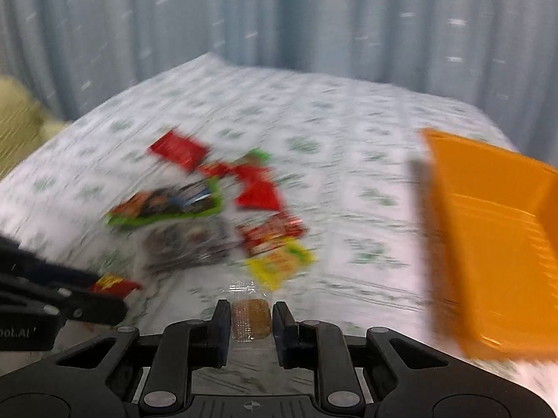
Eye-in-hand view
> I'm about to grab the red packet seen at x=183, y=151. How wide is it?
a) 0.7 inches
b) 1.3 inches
b) 1.3 inches
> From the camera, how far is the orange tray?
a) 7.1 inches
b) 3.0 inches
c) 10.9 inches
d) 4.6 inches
c) 10.9 inches
